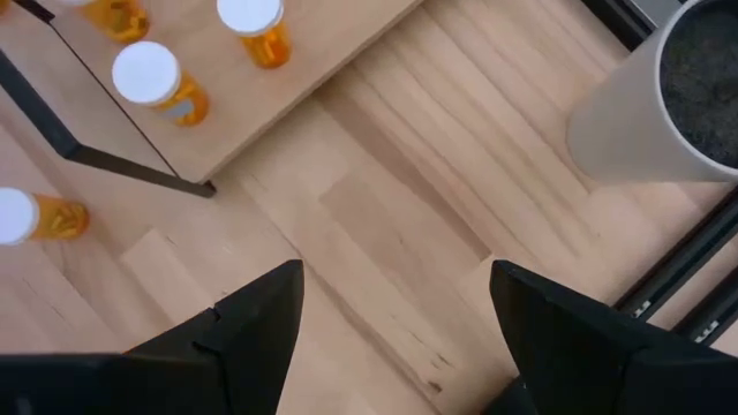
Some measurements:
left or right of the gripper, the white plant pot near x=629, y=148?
right
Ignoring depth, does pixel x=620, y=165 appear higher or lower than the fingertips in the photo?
higher
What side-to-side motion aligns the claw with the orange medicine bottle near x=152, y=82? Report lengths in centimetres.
left 16.0
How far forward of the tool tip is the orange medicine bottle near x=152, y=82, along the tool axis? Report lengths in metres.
0.178
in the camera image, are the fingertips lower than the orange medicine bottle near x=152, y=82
yes
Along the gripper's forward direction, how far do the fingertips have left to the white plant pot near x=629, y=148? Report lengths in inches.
7.4
